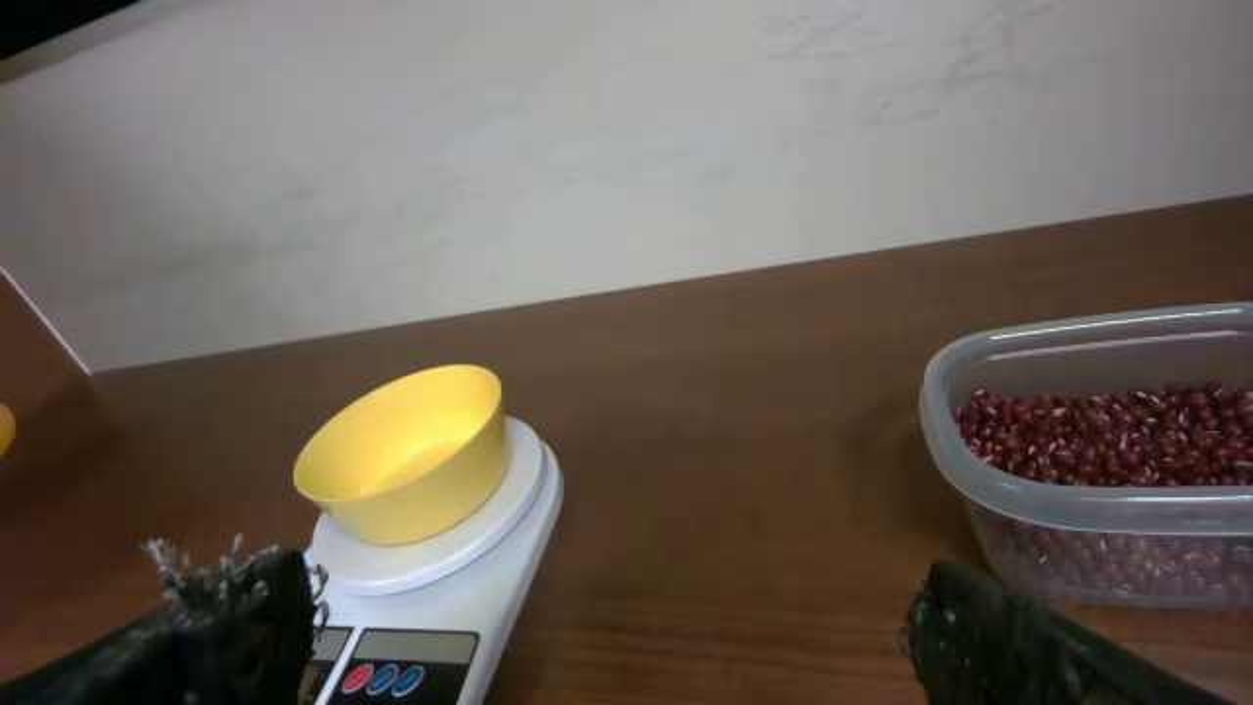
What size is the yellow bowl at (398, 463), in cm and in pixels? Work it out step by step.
Real span ~ 10.0 cm
Edge pixels: (319, 505), (503, 413)
Span in the image = sqrt((503 - 319)**2 + (505 - 413)**2) = 206 px
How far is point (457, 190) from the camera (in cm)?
65.2
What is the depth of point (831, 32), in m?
0.505
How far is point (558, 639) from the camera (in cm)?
30.6
